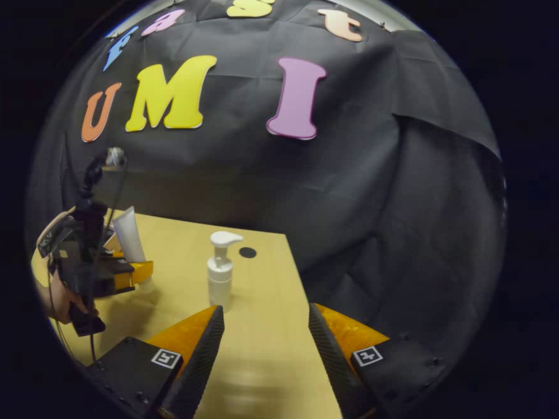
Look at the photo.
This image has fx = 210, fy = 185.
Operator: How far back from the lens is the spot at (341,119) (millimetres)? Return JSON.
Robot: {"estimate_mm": 676}
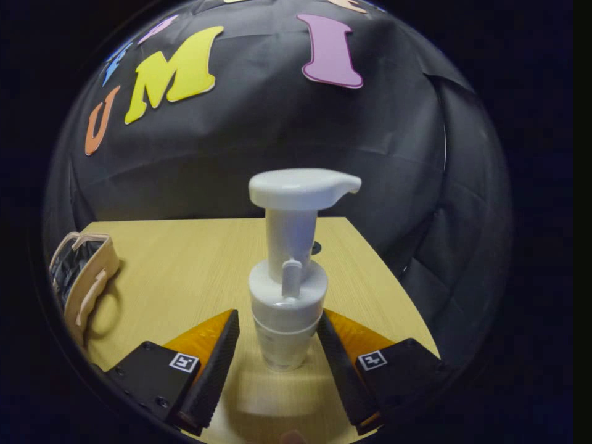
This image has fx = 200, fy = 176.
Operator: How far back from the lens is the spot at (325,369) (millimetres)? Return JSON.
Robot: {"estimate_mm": 164}
